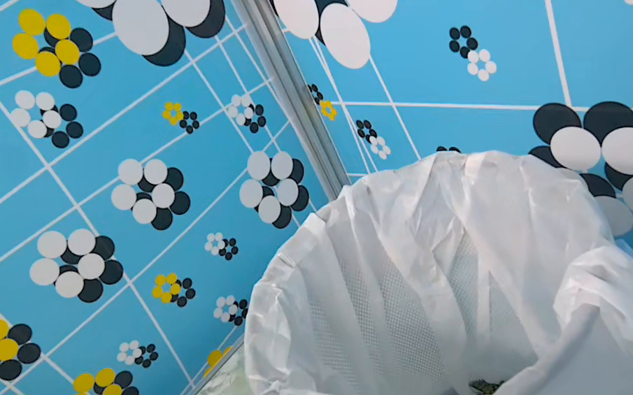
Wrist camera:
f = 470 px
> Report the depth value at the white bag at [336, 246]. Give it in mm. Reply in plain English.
The distance between the lens and the white bag at [336, 246] is 397 mm.
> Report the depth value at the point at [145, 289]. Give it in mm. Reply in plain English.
The distance between the lens and the point at [145, 289] is 701 mm.
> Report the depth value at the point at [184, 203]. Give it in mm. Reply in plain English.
The distance between the lens and the point at [184, 203] is 727 mm.
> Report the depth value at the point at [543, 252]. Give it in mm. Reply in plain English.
The distance between the lens and the point at [543, 252] is 344 mm.
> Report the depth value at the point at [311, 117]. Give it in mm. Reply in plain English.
The distance between the lens and the point at [311, 117] is 820 mm.
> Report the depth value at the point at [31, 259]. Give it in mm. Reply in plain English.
The distance between the lens and the point at [31, 259] is 604 mm.
